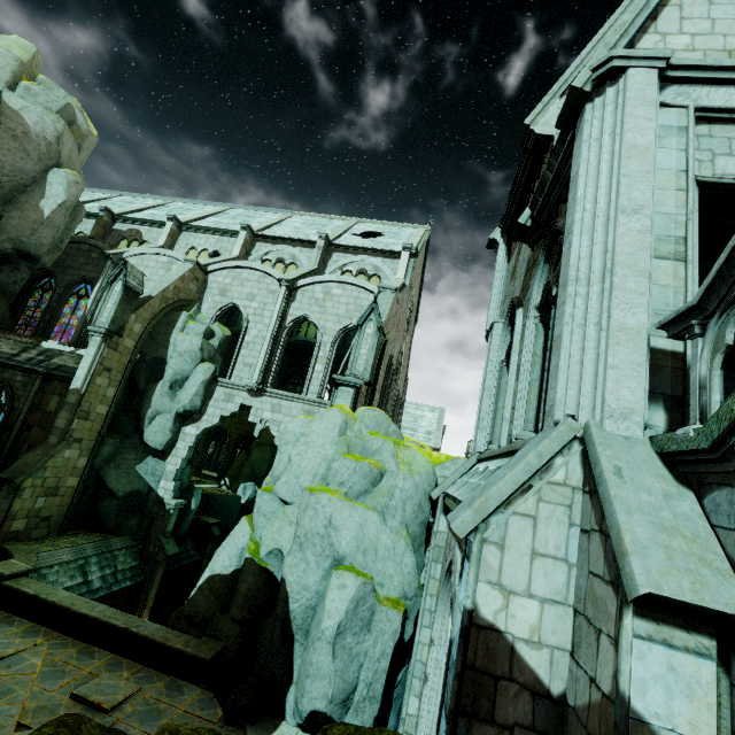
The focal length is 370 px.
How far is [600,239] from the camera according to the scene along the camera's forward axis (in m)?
4.72

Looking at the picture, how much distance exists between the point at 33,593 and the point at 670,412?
53.6 ft

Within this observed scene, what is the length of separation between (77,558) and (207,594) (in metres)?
7.45

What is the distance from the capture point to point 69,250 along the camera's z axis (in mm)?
24203

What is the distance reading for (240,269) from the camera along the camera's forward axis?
22172mm

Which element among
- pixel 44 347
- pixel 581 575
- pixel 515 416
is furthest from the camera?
pixel 44 347

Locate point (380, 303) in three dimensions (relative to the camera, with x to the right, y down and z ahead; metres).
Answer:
(0.65, -3.13, 18.03)

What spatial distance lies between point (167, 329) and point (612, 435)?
21.1 m

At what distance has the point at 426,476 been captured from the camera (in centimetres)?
1101

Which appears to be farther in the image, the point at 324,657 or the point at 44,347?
the point at 44,347

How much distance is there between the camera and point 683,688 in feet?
8.88

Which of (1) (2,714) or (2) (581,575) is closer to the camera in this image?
(2) (581,575)

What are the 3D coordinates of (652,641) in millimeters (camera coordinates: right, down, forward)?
(2181, 2093, 2809)

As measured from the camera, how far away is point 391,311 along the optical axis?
1834 centimetres

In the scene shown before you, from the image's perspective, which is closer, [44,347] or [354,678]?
[354,678]

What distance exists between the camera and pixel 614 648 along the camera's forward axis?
2.91m

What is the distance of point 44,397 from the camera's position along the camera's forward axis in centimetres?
1677

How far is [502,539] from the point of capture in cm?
397

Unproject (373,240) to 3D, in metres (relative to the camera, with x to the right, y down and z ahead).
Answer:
(0.47, -9.41, 27.25)

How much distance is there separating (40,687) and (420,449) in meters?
11.0

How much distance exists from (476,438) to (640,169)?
26.1 ft

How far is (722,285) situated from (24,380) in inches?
933

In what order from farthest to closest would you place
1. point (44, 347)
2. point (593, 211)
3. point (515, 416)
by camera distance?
point (44, 347)
point (515, 416)
point (593, 211)
